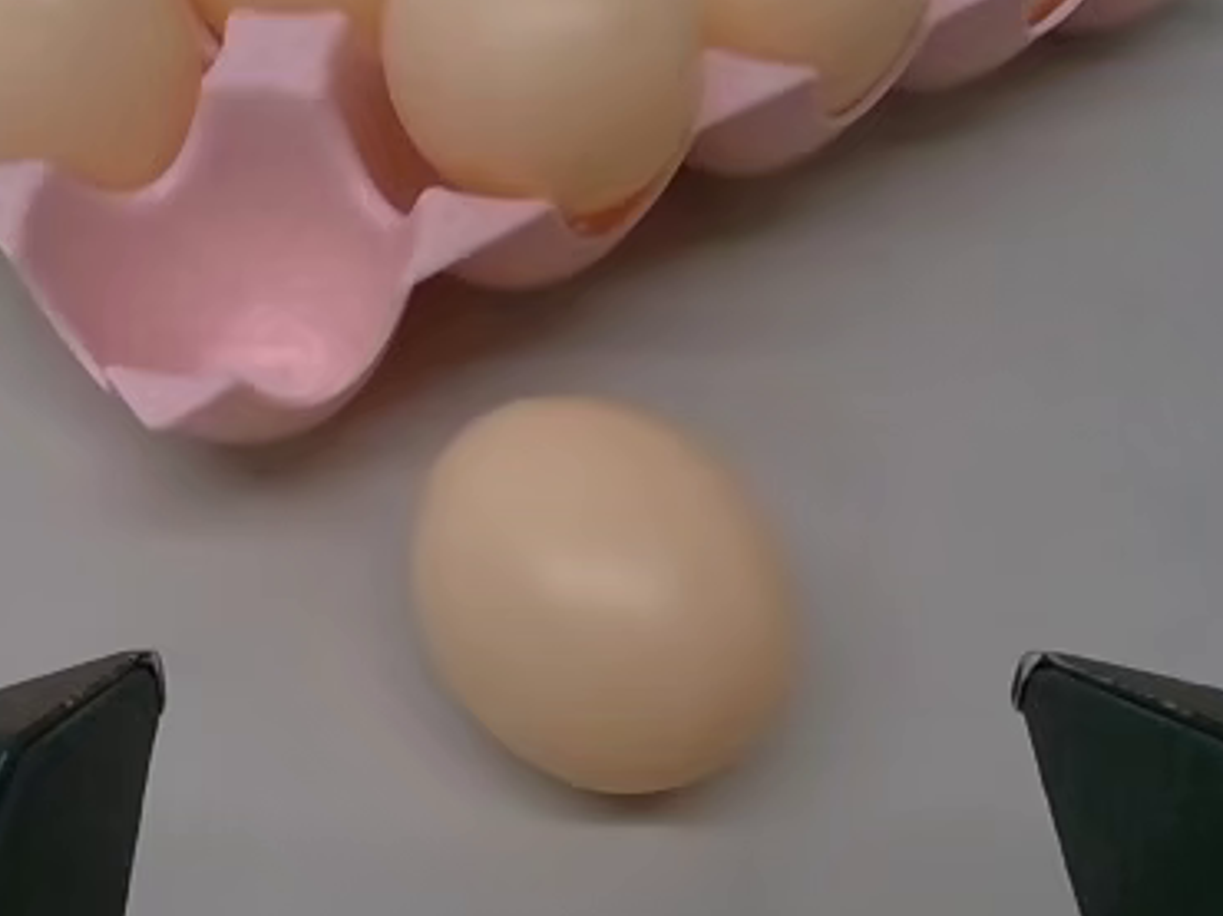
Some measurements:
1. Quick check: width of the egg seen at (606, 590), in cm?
roughly 4.0 cm
